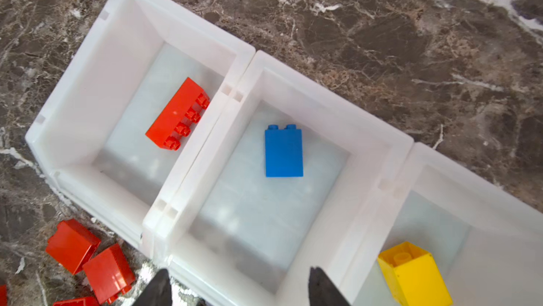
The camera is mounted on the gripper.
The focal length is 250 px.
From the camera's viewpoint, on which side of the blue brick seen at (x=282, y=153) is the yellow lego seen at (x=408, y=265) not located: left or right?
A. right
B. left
B. left
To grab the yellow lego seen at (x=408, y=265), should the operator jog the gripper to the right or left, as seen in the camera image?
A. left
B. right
B. right
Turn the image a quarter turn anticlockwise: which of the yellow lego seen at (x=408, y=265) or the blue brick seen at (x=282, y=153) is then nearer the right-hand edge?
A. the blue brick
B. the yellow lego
B. the yellow lego
